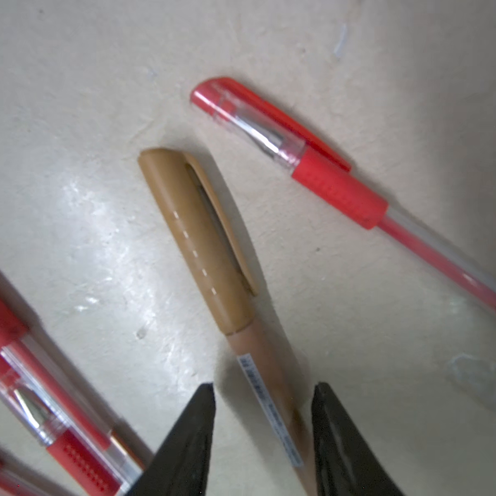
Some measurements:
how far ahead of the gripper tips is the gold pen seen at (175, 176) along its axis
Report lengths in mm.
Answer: 22 mm
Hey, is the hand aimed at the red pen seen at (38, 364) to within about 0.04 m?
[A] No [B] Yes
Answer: [A]
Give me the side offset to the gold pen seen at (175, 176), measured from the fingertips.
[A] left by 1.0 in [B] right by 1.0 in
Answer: [A]
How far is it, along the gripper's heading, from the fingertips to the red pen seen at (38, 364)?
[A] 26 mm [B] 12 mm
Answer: [B]
